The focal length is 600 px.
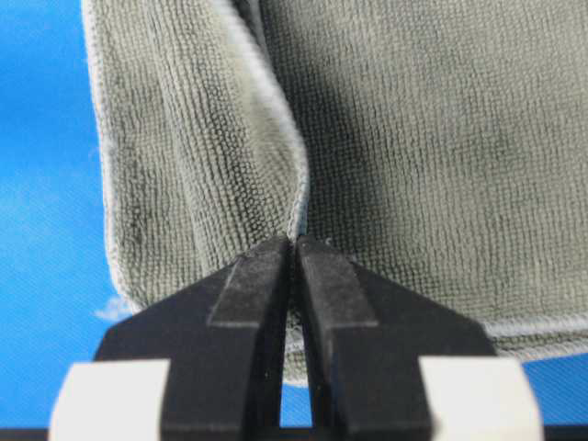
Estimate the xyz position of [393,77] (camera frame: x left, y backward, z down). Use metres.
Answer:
(-0.034, -0.194, -0.049)

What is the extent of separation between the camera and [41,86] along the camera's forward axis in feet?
0.741

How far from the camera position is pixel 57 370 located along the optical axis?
8.77 inches

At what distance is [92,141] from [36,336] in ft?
0.251

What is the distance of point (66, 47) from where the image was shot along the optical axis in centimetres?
22.5

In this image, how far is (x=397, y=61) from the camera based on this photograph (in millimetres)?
194

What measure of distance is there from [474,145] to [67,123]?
14.7 centimetres

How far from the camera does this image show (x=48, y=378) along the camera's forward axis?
22.3cm

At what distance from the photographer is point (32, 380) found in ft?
0.736

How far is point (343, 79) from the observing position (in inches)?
7.61

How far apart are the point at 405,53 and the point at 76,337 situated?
0.508 ft

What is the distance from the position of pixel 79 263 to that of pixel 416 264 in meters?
0.124

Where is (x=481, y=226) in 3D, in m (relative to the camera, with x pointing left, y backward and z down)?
(-0.061, -0.190, -0.001)

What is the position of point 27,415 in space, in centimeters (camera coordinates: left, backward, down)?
(9.9, -22.4, 7.0)

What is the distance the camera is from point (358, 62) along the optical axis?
0.194m

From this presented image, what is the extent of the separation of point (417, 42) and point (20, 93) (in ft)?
0.486

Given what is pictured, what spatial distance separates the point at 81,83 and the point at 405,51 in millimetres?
120

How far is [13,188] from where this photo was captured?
227mm
